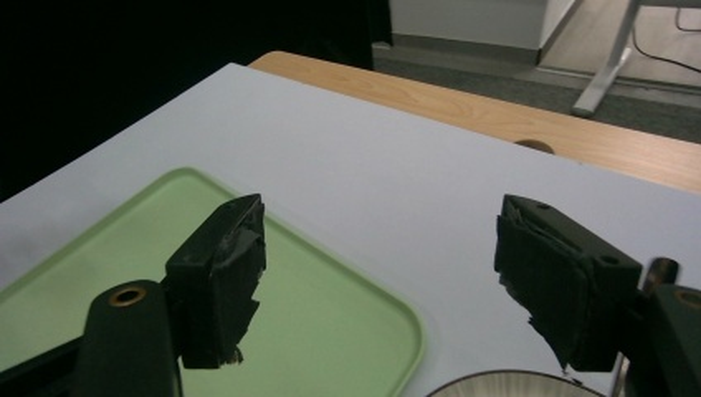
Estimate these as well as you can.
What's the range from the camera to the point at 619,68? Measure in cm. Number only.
143
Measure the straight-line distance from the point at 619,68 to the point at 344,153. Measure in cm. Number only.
155
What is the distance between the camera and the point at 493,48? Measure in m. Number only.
1.66
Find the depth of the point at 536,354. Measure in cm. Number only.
25
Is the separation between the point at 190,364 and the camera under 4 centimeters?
Nope.
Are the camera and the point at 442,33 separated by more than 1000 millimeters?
Yep.
